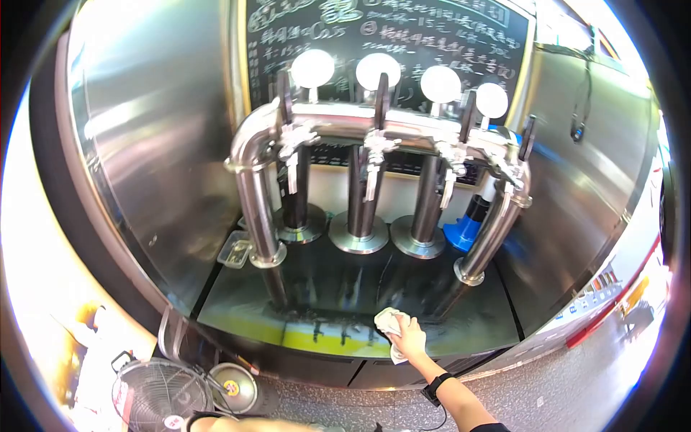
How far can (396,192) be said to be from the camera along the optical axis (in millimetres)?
1058

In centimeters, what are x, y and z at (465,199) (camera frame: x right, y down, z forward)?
(62.4, -8.8, 97.1)

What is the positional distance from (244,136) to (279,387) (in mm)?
1474

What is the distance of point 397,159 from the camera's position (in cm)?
89.4

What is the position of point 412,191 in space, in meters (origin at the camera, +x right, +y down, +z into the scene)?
(0.360, -0.127, 1.053)

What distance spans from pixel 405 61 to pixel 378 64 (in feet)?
1.192

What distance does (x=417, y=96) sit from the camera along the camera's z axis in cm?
70.3

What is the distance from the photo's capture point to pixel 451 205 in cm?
104.4

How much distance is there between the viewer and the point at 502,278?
71.7 cm

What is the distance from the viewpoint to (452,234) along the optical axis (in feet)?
3.064

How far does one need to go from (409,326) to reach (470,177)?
0.746 m

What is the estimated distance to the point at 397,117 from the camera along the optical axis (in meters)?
0.546

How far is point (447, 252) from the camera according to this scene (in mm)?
1276

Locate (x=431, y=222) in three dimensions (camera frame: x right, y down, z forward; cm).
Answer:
(35.2, 2.1, 79.7)

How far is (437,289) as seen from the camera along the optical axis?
111.9cm
